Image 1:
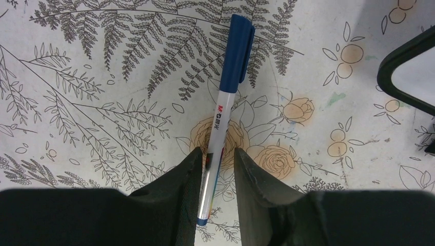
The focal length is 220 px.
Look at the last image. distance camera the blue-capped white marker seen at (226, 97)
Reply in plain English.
Around 13.1 centimeters.
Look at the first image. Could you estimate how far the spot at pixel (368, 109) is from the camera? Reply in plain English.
It's roughly 13.8 centimeters from the lens.
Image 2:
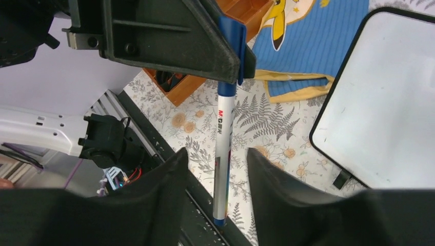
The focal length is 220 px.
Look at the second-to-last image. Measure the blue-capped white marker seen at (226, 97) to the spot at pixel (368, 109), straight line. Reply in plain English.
Somewhere around 9.0 centimeters.
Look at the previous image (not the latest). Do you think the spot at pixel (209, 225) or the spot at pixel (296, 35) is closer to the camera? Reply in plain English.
The spot at pixel (296, 35) is closest.
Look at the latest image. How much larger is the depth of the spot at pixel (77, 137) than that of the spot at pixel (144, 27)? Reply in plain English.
The spot at pixel (77, 137) is farther by 24.7 centimeters.
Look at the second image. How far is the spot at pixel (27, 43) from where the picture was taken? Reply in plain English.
It's about 19.3 centimeters away.
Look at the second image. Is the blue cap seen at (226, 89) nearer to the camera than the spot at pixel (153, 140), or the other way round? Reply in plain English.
The blue cap seen at (226, 89) is nearer.
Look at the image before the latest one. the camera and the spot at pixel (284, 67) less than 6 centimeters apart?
no
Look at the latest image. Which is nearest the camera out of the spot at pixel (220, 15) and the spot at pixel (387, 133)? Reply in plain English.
Pretty sure it's the spot at pixel (220, 15).
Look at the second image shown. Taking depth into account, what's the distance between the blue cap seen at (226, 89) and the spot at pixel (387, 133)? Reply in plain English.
That's roughly 24.5 centimeters.
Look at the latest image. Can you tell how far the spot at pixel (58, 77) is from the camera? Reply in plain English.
It's about 59.1 centimeters away.
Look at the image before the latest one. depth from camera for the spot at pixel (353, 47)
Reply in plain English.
The camera is 12.8 centimeters from the spot at pixel (353, 47).
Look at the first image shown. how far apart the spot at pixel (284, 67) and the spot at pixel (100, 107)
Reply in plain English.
Looks like 12.2 centimeters.
